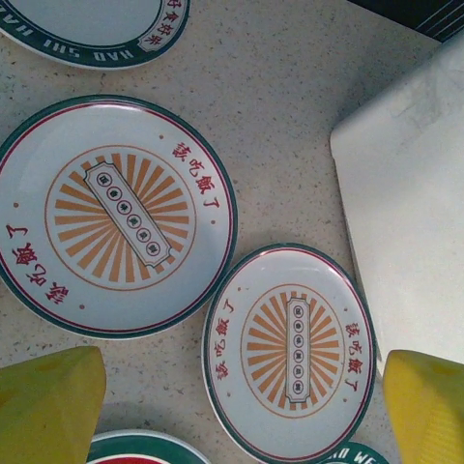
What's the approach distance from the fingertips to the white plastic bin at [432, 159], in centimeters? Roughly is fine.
22cm
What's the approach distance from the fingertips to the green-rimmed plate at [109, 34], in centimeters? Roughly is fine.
27cm
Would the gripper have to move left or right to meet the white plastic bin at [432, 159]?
right
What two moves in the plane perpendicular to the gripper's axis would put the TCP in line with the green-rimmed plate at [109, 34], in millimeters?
110mm to the left / 78mm up
